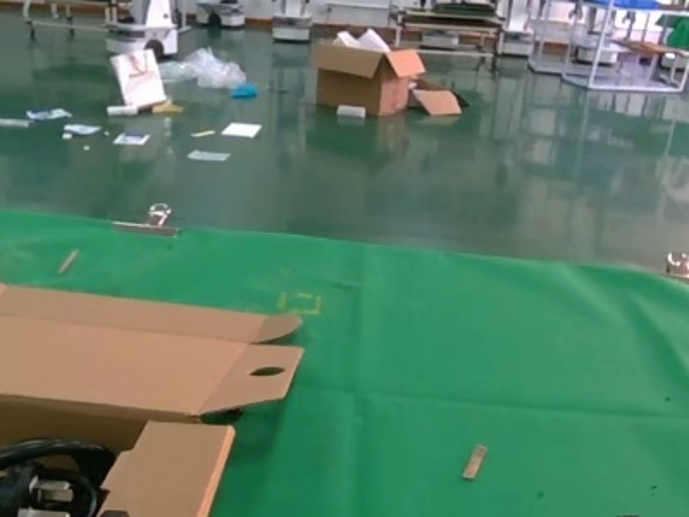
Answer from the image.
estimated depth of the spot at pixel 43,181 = 2.879 m
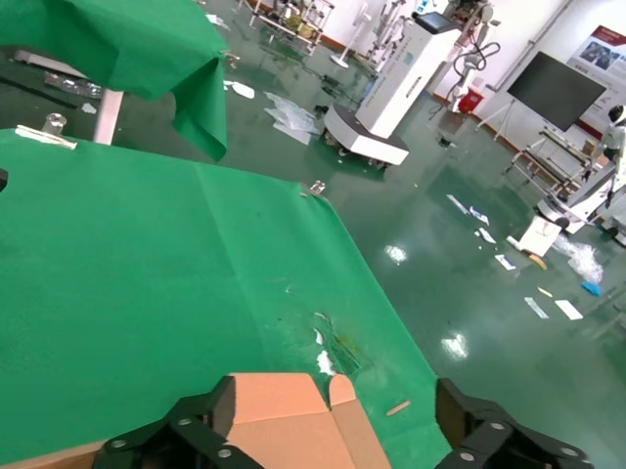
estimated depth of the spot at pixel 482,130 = 6.668 m
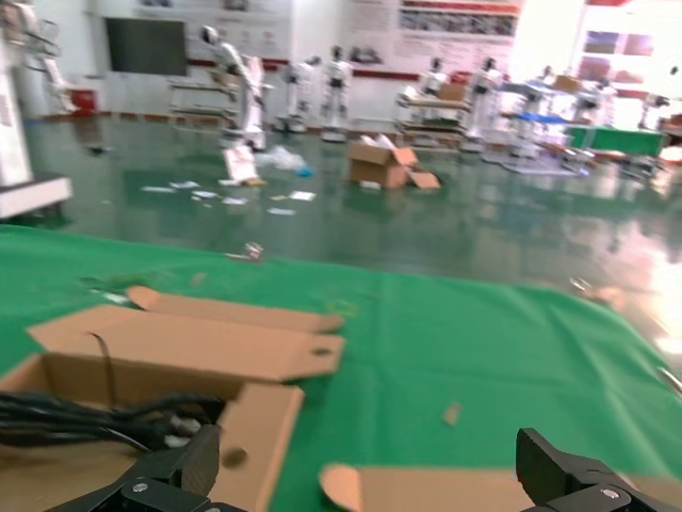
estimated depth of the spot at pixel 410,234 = 3.065 m
